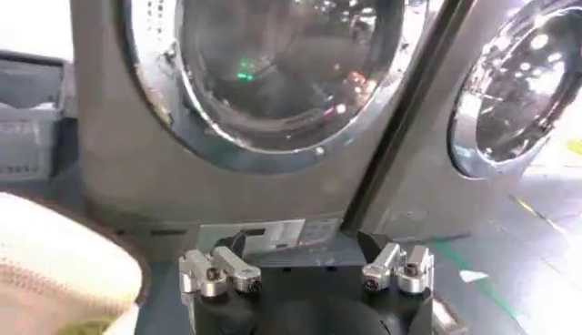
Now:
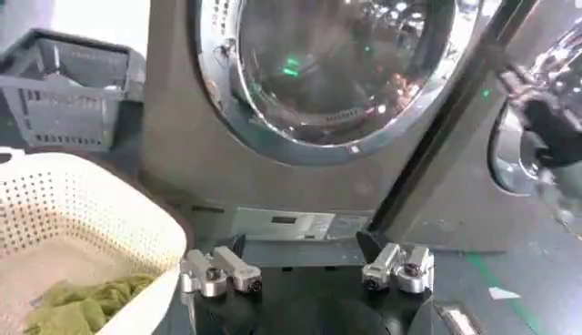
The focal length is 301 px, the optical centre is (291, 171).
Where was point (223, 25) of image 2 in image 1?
[159, 30]
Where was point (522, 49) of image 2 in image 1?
[469, 41]
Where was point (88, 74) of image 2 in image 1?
[12, 91]
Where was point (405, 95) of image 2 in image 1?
[362, 92]
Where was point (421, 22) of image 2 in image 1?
[373, 17]
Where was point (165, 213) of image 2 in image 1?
[115, 245]
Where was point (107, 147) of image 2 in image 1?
[46, 173]
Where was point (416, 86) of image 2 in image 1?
[373, 83]
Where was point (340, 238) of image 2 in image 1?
[313, 242]
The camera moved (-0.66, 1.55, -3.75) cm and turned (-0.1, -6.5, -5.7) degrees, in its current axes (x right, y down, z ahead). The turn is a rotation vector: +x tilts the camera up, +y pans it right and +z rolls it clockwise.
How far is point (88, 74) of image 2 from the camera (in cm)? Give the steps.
Match in image 1: (12, 91)
Lens distortion: small
With the camera's turn undone = (12, 91) rotated by (0.1, 6.5, 5.7) degrees = (78, 74)
Parallax in x = 78 − 88 = -10 px
Pixels from centre = 78 − 291 = -213 px
Depth = (focal length × move right − pixels from centre × move ahead) ÷ parallax = (301 × (-0.66) − (-213) × (-3.75)) ÷ (-10) = (-198.66 − 798.75) ÷ (-10) = -997.41 ÷ (-10) = 99.7 cm
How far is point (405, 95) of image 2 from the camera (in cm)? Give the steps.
Match in image 1: (362, 92)
Lens distortion: small
With the camera's turn undone = (362, 92) rotated by (0.1, 6.5, 5.7) degrees = (407, 98)
Parallax in y = 98 − 95 = 3 px, too small to triangulate
Depth by eye ≈ 70.5 cm
